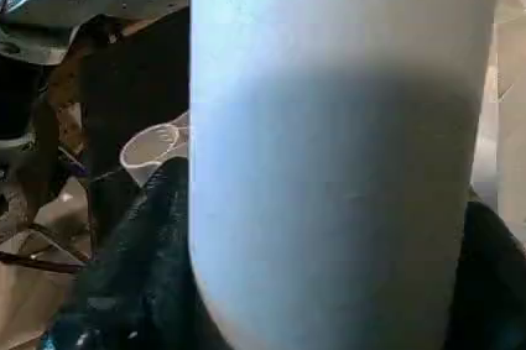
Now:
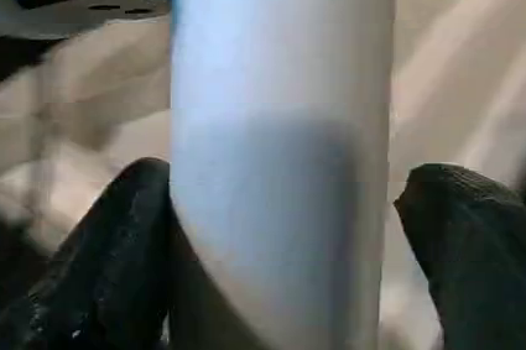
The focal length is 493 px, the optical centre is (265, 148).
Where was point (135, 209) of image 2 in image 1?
on the gripper
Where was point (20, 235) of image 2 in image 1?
hidden
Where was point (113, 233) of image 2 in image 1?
on the gripper
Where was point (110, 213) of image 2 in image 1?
on the gripper
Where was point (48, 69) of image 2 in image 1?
hidden
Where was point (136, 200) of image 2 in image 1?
on the gripper
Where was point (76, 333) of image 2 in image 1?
on the gripper
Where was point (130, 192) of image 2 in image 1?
on the gripper
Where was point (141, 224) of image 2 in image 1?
on the gripper
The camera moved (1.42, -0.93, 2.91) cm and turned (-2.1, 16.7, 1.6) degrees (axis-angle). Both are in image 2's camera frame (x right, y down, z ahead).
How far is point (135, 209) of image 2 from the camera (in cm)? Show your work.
Same point in image 1: it moves with the camera, so can't triangulate
Estimated depth ≈ 8.0 cm
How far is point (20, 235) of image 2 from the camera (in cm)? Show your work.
Same point in image 1: hidden, so can't triangulate
Estimated depth ≈ 31.0 cm
